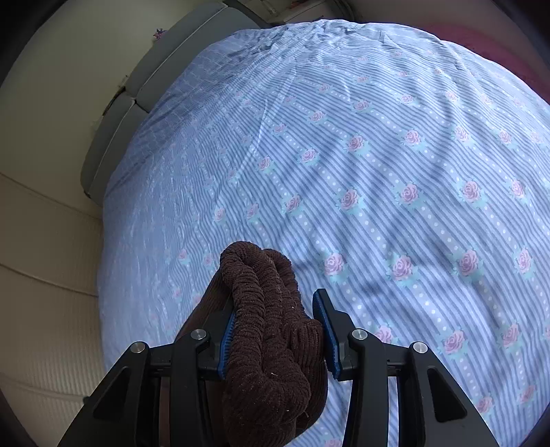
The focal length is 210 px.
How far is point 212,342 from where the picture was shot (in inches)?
2.80

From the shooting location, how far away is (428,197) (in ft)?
0.539

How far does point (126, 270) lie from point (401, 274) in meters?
0.702

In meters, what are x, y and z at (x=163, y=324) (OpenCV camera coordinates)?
(-0.226, 0.172, 0.346)

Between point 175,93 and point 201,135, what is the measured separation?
2.144 feet

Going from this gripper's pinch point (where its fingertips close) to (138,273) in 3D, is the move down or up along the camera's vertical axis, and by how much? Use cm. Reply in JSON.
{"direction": "down", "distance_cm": 6.2}

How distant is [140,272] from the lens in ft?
1.505

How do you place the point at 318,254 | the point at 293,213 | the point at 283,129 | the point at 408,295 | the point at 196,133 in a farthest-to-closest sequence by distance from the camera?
the point at 196,133
the point at 283,129
the point at 293,213
the point at 318,254
the point at 408,295

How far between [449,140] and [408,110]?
68mm

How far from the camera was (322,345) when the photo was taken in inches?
3.27

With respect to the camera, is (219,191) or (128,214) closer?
(219,191)

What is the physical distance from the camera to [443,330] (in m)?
0.126

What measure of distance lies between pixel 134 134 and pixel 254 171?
1263 millimetres

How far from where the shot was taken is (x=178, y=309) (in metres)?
0.328

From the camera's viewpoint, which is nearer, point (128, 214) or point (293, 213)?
point (293, 213)

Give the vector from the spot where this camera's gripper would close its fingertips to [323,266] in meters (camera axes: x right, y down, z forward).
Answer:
(0.045, -0.006, 0.080)

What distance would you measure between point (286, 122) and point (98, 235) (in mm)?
2304

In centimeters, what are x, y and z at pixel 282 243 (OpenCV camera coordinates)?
(0.5, 0.9, 24.5)

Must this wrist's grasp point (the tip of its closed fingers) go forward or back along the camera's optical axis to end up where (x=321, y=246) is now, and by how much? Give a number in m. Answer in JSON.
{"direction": "forward", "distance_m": 0.087}

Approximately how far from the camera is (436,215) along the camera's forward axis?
156 mm

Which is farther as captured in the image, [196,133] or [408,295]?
[196,133]

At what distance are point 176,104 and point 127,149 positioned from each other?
1.819 feet

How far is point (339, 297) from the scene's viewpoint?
191 mm

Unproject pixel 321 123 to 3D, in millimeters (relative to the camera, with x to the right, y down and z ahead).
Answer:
(61, -157, 263)

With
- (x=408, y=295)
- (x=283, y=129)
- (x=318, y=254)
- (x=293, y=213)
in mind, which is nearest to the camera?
(x=408, y=295)

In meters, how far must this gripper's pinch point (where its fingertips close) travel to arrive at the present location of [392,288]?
0.107

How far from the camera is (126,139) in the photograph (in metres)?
1.070
